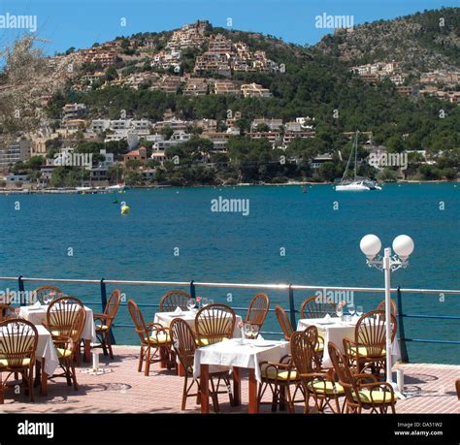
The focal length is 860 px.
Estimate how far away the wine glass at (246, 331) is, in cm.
872.7
